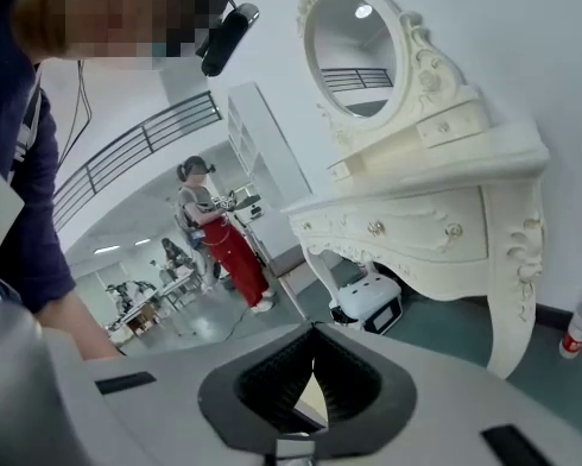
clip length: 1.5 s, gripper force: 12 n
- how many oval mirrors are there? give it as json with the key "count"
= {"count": 1}
- Could you estimate how far the surface at (172, 275) is from the camera in centimetres? Leave out the unit.
= 345.7
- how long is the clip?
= the clip is 1.5 s long.
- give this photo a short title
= gripper by an ornate cream vanity
- How far into the scene is the surface at (217, 190), counting from the camera in centimetres? Leave out the unit.
= 333.3
- Is the dressing table seen at (436, 220) further away from the camera than the surface at (207, 155)?
= No.
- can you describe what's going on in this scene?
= a tilted view past a dark gripper shows a large room with white walls, a green-grey floor and a railing higher up. an ornate cream piece of furniture stands on the right, with a white boxy object on the floor near it. someone is close to the camera on the left, and a person in red trousers or a skirt stands further back.
- does the surface at (333, 218) exceed 40 centimeters in distance from the camera
= Yes.
